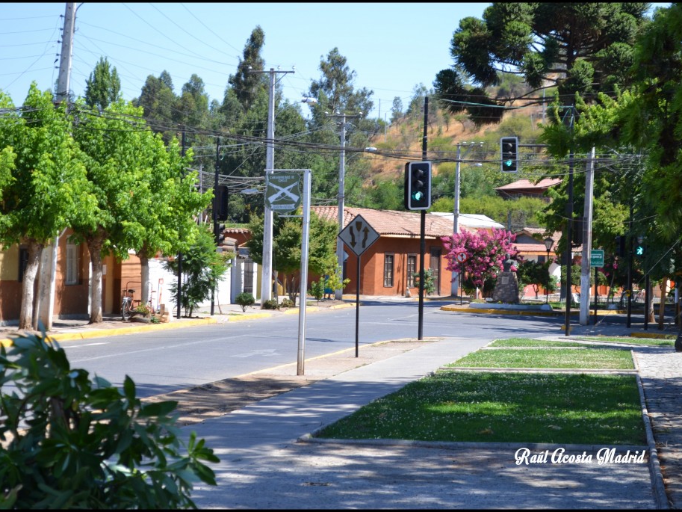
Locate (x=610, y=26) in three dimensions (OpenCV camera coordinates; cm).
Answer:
(1083, -921, 3430)

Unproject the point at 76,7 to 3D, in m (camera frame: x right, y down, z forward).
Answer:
(-6.91, -6.48, 22.17)

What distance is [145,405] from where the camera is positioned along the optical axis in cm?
398

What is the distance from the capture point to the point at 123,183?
2492cm

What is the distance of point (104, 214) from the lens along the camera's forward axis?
2442cm

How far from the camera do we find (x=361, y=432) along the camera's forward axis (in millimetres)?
9534

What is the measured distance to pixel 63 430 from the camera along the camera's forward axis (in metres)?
3.85

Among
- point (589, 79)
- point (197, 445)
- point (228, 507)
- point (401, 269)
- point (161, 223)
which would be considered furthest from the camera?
point (401, 269)

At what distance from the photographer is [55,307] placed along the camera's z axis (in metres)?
27.6

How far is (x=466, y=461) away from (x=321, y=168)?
192 feet

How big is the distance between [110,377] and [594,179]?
31.8 meters

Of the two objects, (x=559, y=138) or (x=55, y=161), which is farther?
(x=55, y=161)

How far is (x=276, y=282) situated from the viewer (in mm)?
38754

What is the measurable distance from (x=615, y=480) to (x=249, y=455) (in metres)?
3.45

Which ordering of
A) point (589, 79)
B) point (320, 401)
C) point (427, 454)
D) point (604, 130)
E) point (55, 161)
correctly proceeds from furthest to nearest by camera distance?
point (589, 79) > point (55, 161) > point (320, 401) > point (604, 130) > point (427, 454)

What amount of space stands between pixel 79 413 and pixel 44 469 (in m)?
0.30

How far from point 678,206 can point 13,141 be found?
17.5 m

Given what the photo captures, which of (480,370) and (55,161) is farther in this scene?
(55,161)

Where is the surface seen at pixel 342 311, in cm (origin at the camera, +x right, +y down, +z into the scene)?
(7, 255, 3922)

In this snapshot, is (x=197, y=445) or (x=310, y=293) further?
(x=310, y=293)

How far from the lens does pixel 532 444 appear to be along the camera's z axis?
28.6 feet

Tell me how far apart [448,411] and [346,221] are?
42.9m

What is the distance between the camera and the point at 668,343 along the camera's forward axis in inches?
976
